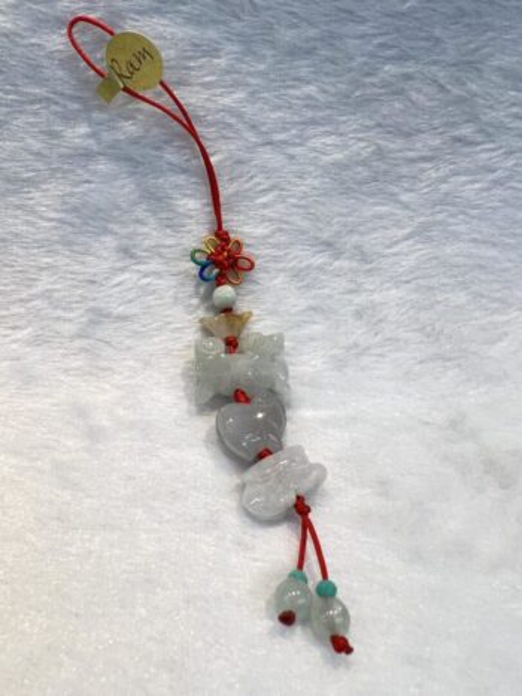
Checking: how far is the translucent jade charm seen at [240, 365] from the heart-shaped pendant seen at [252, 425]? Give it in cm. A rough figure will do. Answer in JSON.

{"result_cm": 2}

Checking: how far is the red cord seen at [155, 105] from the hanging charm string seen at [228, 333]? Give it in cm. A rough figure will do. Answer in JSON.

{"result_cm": 6}

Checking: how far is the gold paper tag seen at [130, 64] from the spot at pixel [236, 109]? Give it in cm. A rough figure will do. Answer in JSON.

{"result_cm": 3}

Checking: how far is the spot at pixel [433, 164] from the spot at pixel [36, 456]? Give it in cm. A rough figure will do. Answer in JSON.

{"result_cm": 14}

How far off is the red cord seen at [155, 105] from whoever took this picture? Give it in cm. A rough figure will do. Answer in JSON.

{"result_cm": 36}

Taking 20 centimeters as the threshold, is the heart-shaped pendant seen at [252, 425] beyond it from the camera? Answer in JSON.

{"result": true}

